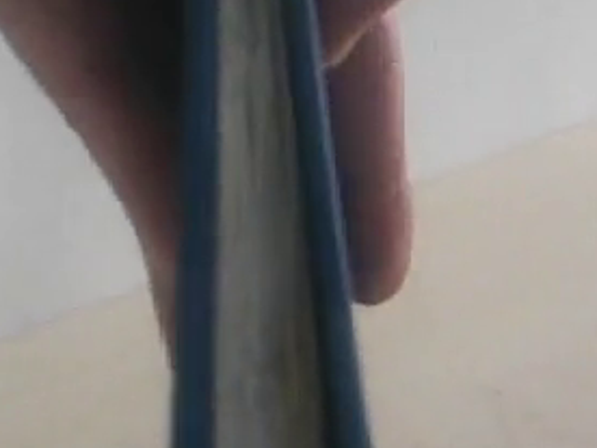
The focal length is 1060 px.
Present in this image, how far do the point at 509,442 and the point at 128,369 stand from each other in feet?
0.738

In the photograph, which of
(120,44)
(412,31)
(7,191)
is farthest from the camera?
(412,31)

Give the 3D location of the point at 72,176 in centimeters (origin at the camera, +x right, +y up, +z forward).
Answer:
(-12.8, 2.7, 60.4)

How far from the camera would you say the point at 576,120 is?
86.3cm

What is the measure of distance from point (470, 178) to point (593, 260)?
0.471 feet

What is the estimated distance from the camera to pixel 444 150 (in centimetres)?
80.5

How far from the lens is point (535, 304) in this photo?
66.0 centimetres

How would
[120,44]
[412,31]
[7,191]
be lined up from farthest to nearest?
1. [412,31]
2. [7,191]
3. [120,44]

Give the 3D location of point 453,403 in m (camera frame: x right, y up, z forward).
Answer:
(0.085, -0.099, 0.579)

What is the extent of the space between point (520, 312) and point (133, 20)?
21.17 inches

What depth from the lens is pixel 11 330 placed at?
2.066ft

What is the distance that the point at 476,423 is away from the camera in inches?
22.18

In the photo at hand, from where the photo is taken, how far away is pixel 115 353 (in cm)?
63.7

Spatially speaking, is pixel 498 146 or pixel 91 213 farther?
pixel 498 146

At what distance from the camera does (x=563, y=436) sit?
551mm

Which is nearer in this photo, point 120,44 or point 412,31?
point 120,44

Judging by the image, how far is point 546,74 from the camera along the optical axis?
822mm

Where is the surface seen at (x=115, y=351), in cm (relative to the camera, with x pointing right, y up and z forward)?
(-11.1, -7.7, 63.9)

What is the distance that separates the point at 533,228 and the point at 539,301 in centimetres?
9.4

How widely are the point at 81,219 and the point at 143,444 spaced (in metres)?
0.141

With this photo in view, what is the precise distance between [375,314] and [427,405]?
0.312 feet

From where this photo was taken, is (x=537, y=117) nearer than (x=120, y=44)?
No

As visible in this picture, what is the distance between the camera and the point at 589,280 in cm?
68.2
